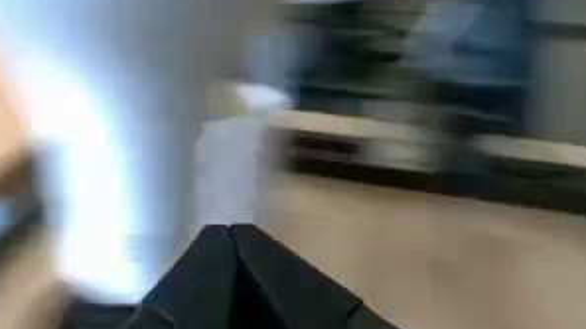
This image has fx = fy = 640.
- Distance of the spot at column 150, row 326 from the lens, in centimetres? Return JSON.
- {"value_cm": 6.8}
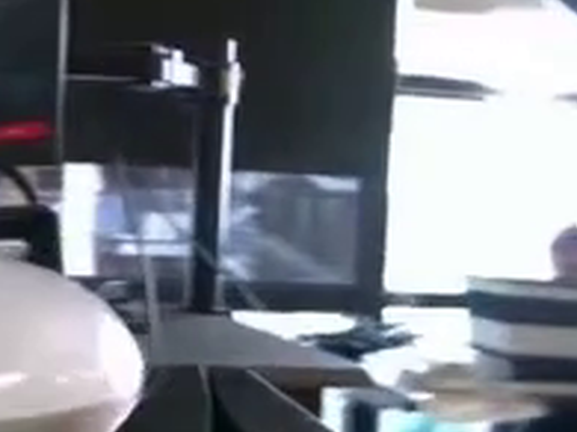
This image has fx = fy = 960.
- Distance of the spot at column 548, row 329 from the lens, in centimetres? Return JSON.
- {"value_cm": 215.5}
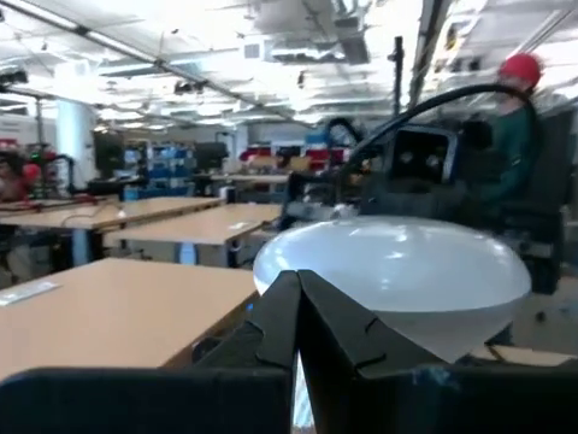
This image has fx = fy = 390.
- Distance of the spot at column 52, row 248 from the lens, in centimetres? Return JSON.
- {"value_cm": 316.9}
